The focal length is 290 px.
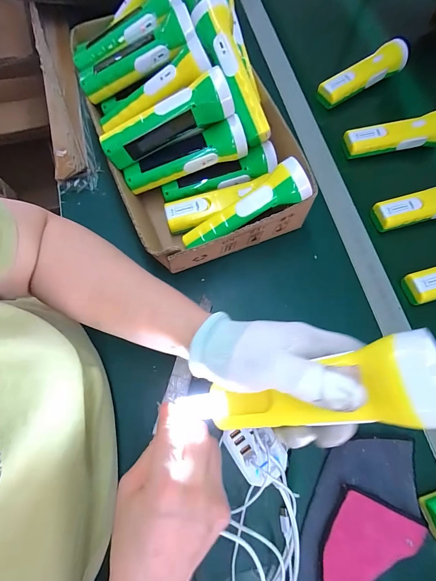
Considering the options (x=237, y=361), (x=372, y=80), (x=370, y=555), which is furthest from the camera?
(x=372, y=80)

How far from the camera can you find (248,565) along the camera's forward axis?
310 mm

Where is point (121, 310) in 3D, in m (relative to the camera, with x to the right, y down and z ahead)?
(-0.085, 0.017, 0.255)

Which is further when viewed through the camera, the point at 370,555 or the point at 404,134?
the point at 404,134

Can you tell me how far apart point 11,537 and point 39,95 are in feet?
3.997

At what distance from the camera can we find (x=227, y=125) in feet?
1.236

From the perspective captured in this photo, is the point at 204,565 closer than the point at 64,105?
Yes

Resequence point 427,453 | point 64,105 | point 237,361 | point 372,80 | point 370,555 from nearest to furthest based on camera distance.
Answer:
point 237,361
point 370,555
point 427,453
point 64,105
point 372,80

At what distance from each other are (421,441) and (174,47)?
56.8 centimetres

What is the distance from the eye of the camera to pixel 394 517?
0.307m

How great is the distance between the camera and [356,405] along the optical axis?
0.543 feet

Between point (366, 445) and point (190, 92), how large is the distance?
0.459m

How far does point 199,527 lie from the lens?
210 millimetres

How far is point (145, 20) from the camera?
386mm

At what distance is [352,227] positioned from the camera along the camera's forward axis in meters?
0.445

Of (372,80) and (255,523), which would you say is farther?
(372,80)

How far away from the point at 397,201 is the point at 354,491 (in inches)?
15.20

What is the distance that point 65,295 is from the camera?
0.270 metres

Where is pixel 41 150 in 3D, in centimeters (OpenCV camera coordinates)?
(-60.4, -48.0, 99.9)

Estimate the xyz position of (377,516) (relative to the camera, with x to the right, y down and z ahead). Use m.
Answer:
(0.168, 0.238, 0.308)

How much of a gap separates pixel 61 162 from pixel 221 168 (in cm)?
24.9

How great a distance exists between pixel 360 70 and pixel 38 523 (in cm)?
73.2

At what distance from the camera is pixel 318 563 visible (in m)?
0.299
